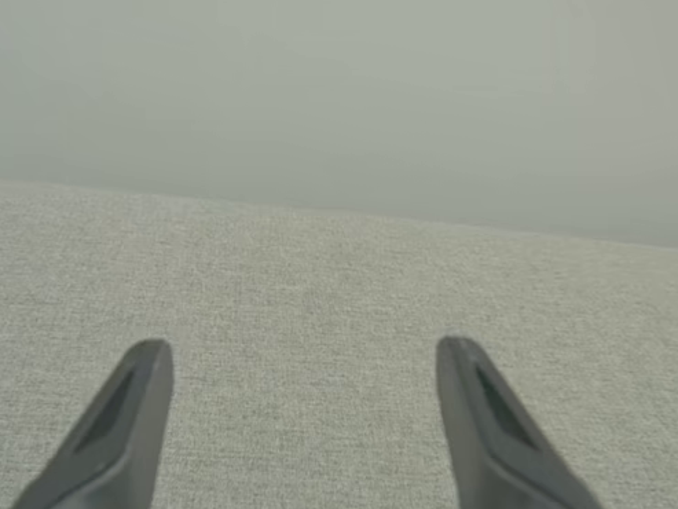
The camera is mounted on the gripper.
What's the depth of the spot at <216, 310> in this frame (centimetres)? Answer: 32.7 centimetres.
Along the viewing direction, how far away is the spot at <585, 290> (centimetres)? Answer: 41.1 centimetres.
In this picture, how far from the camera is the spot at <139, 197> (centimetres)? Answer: 44.7 centimetres.
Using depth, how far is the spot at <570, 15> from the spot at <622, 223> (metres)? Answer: 0.233 metres.
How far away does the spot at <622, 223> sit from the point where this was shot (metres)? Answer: 0.748 metres.
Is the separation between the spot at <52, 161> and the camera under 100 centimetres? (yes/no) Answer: Yes.
